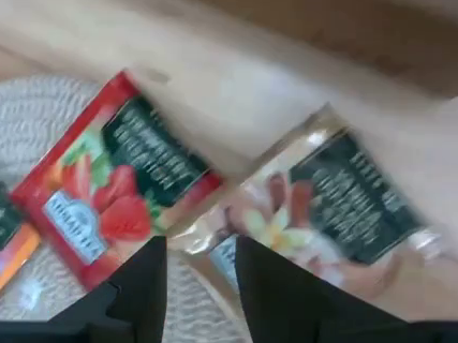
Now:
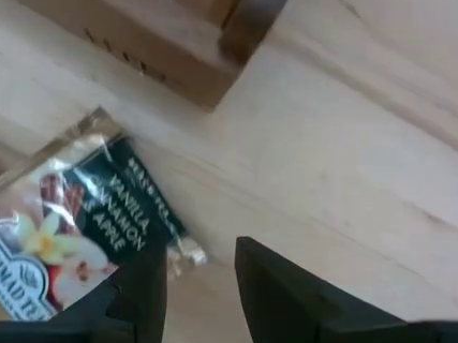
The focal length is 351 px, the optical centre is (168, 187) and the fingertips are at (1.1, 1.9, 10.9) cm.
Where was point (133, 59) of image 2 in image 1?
[364, 57]
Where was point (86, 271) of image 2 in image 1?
[318, 266]
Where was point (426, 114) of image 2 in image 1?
out of view
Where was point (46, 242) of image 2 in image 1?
[277, 237]
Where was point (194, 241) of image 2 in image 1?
[429, 235]
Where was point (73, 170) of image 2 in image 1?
[299, 167]
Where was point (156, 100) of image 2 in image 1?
[382, 94]
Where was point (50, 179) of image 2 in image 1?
[278, 176]
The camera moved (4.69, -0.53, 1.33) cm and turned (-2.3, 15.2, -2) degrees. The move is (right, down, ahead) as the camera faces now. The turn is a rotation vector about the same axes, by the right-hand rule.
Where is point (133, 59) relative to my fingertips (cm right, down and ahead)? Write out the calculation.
Same point in image 1: (364, 57)
Lens distortion: small
Without the rotation = (364, 57) rotated by (2.3, -15.2, 2) degrees = (261, 60)
Parallax in x = 261 − 133 = 128 px
Pixels from centre = 261 − 168 = 93 px
Depth = (focal length × move right − pixels from centre × move ahead) / parallax = (351 × 4.69 − 93 × 1.33) / 128 = (1646.19 − 123.69) / 128 = 1522.5 / 128 = 11.9 cm
Right of the camera = (x − centre x) × depth / focal length = (133 − 168) × 11.9 / 351 = -1.2 cm
Down from the camera = (y − centre y) × depth / focal length = (59 − 187) × 11.9 / 351 = -4.3 cm
Offset = (right, down, depth) − fingertips = (-1.2, -4.3, 11.9) − (1.1, 1.9, 10.9) = (-2.3, -6.2, 1.0) cm
Between the fingers? no
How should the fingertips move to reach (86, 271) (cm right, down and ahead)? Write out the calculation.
Same point in image 1: (318, 266)
Lens distortion: small
Without the rotation = (318, 266) rotated by (2.3, -15.2, 2) degrees = (214, 249)
Parallax in x = 214 − 86 = 128 px
Pixels from centre = 214 − 168 = 46 px
Depth = (focal length × move right − pixels from centre × move ahead) / parallax = (351 × 4.69 − 46 × 1.33) / 128 = (1646.19 − 61.18) / 128 = 1585.01 / 128 = 12.4 cm
Right of the camera = (x − centre x) × depth / focal length = (86 − 168) × 12.4 / 351 = -2.9 cm
Down from the camera = (y − centre y) × depth / focal length = (271 − 187) × 12.4 / 351 = 3.0 cm
Offset = (right, down, depth) − fingertips = (-2.9, 3.0, 12.4) − (1.1, 1.9, 10.9) = (-4.0, 1.1, 1.5) cm
Between the fingers? maybe
